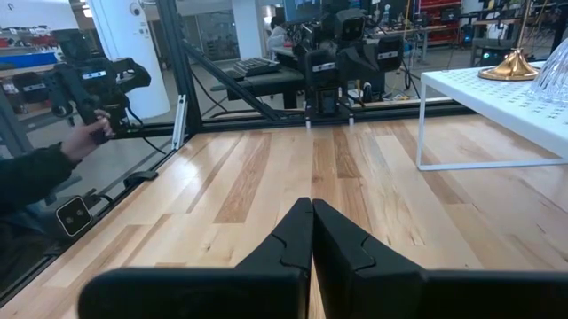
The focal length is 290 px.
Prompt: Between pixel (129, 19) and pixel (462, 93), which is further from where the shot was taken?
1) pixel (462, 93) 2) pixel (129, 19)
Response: 2) pixel (129, 19)

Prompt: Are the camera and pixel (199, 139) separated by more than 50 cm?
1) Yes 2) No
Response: 1) Yes

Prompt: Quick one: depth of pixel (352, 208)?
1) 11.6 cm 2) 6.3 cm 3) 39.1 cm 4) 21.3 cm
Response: 3) 39.1 cm

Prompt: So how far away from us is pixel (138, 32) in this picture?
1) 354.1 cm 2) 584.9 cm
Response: 1) 354.1 cm

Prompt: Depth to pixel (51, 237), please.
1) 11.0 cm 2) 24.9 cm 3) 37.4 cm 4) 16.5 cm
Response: 3) 37.4 cm

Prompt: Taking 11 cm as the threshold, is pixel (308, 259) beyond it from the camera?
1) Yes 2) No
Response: 2) No

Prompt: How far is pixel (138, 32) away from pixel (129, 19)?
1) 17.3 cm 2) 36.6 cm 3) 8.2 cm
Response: 1) 17.3 cm

